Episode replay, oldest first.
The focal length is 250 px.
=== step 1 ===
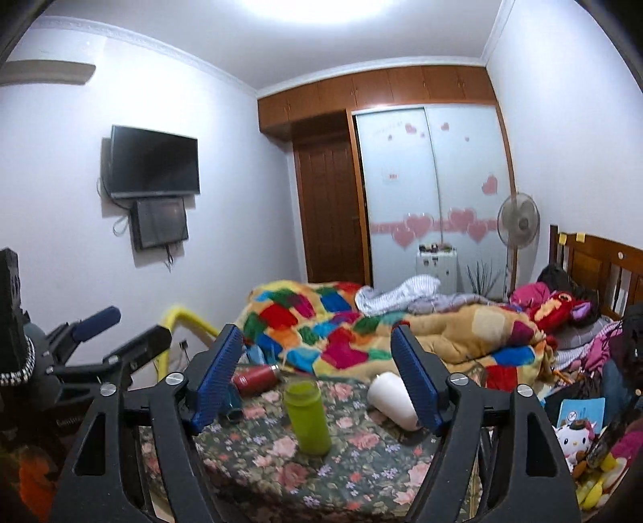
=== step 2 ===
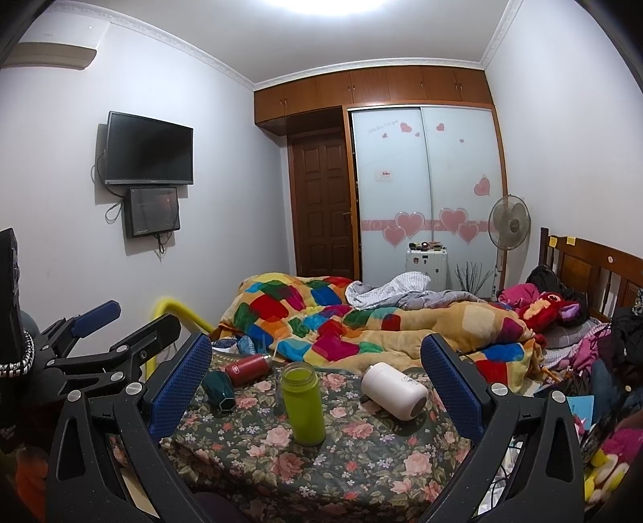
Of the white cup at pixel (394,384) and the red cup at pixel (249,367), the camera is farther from the red cup.
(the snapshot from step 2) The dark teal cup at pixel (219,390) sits 0.48 m from the camera.
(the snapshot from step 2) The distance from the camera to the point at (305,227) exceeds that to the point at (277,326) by 2.16 m.
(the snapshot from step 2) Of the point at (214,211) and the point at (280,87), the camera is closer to the point at (214,211).
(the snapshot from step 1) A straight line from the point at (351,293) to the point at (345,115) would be 1.92 m long.
